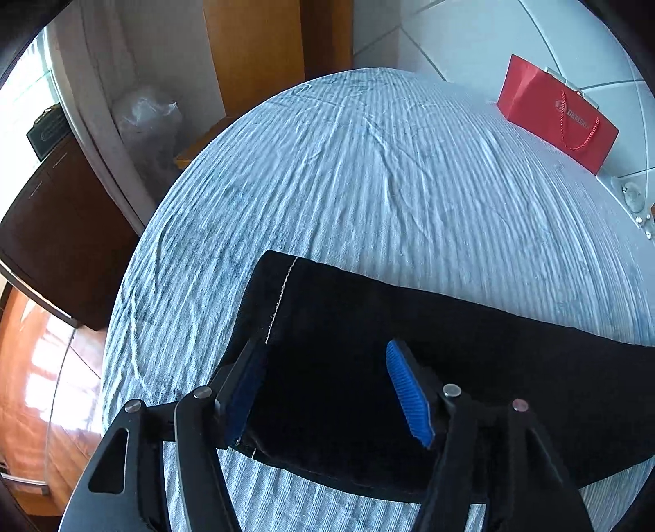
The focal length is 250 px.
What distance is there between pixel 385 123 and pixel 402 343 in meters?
0.270

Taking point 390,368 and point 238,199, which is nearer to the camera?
point 390,368

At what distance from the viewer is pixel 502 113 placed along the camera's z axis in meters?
0.334

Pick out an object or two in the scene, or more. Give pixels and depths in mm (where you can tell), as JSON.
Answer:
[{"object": "red paper bag", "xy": [557, 119]}, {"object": "striped light-blue bed cover", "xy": [369, 164], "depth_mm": 214}]

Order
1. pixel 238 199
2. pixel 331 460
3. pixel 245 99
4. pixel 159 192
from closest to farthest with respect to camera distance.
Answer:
pixel 331 460, pixel 238 199, pixel 245 99, pixel 159 192

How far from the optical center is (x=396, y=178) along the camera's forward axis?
20.3 cm

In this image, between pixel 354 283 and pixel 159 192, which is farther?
pixel 159 192

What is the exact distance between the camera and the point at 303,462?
0.303 ft

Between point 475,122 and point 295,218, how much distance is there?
0.343 meters

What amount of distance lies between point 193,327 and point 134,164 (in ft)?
3.606

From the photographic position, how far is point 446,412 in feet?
0.213

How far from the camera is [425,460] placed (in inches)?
3.47

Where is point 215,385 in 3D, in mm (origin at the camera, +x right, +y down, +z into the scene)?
(-38, 38, 77)

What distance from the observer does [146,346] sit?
0.132 meters

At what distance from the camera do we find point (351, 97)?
12.19 inches

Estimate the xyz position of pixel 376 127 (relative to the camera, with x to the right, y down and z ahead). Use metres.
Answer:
(0.061, -0.175, 0.253)

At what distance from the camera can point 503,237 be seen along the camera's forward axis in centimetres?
17.0

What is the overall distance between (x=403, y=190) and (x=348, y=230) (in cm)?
6.7
